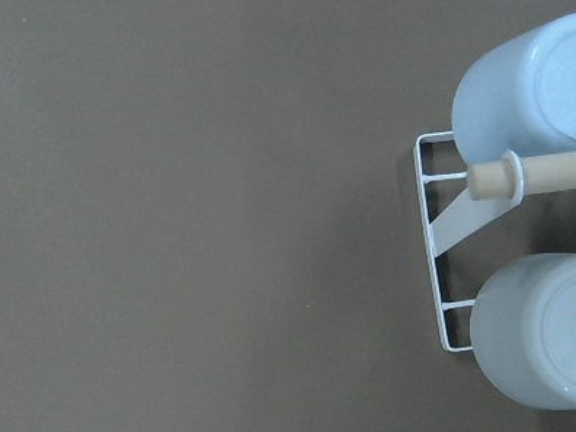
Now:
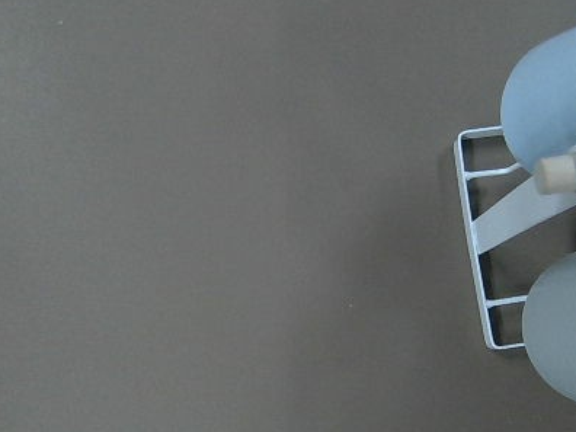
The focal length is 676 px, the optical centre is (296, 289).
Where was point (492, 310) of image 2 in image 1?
[448, 312]
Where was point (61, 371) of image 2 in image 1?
[19, 368]
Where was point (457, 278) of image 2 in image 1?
[415, 280]
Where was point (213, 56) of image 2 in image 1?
[176, 55]
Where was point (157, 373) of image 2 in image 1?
[115, 371]
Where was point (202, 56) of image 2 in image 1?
[166, 55]
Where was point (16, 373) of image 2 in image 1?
out of view
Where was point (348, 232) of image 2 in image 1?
[308, 233]
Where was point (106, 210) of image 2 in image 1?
[67, 208]
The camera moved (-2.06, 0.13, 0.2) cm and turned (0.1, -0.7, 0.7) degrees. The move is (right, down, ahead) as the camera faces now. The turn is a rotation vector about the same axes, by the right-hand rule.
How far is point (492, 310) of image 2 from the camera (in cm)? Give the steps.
In image 1: (448, 312)
Lens distortion: small
With the camera's turn undone = (448, 312) rotated by (-0.1, 0.7, -0.7) degrees = (457, 311)
Disparity in x = 457 − 492 = -35 px
Pixels from centre = 457 − 296 = 161 px
Depth = (focal length × move right − pixels from centre × move ahead) ÷ disparity = (676 × (-2.06) − 161 × 0.2) ÷ (-35) = (-1392.56 − 32.2) ÷ (-35) = -1424.76 ÷ (-35) = 40.7 cm
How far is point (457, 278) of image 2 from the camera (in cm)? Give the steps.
In image 1: (415, 280)
Lens distortion: small
With the camera's turn undone = (415, 280) rotated by (-0.1, 0.7, -0.7) degrees = (423, 280)
Disparity in x = 423 − 457 = -34 px
Pixels from centre = 423 − 296 = 127 px
Depth = (focal length × move right − pixels from centre × move ahead) ÷ disparity = (676 × (-2.06) − 127 × 0.2) ÷ (-34) = (-1392.56 − 25.4) ÷ (-34) = -1417.96 ÷ (-34) = 41.7 cm
